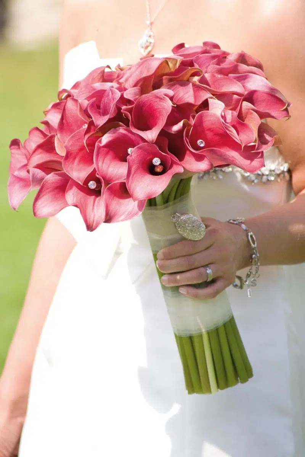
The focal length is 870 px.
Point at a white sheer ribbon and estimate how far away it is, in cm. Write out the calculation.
Position in the image: (175, 301)
Endpoints: (160, 207), (201, 332)
Apparent span = √((201 - 160)² + (332 - 207)²) = 132 px
Real span ≈ 11.5 cm
Distance from the camera = focal length × real span / apparent span = 870 × 11.5 / 132 = 75.8 cm
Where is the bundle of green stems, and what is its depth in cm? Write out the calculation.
Position in the image: (207, 346)
Endpoints: (170, 182), (222, 388)
Apparent span = √((222 - 170)² + (388 - 182)²) = 212 px
Real span ≈ 19.0 cm
Distance from the camera = focal length × real span / apparent span = 870 × 19.0 / 212 = 78.0 cm
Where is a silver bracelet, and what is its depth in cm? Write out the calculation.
Position in the image: (254, 260)
Endpoints: (242, 217), (250, 296)
Apparent span = √((250 - 242)² + (296 - 217)²) = 79 px
Real span ≈ 7.4 cm
Distance from the camera = focal length × real span / apparent span = 870 × 7.4 / 79 = 81.5 cm
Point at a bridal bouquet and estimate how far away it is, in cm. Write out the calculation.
Position in the image: (148, 162)
Endpoints: (134, 66), (206, 392)
Apparent span = √((206 - 134)² + (392 - 66)²) = 334 px
Real span ≈ 26.8 cm
Distance from the camera = focal length × real span / apparent span = 870 × 26.8 / 334 = 69.8 cm
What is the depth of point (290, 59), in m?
0.807
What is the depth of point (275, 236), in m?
0.814
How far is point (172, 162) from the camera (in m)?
0.676
